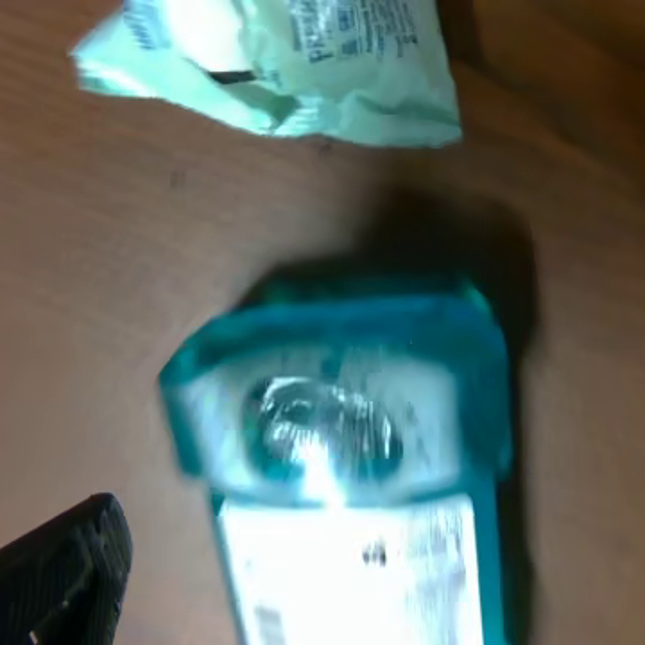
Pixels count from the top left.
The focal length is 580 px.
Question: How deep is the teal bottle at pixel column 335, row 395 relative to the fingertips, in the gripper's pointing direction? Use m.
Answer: ~0.022 m.

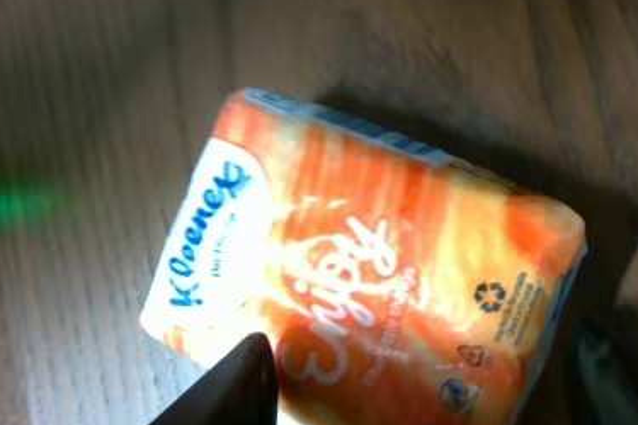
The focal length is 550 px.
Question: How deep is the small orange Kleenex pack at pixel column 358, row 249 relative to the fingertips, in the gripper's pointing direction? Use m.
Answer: ~0.009 m.

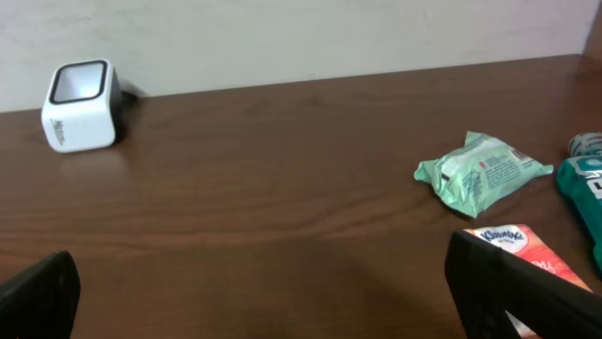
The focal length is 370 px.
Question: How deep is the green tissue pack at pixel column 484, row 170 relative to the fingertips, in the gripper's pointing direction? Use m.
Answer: ~0.215 m.

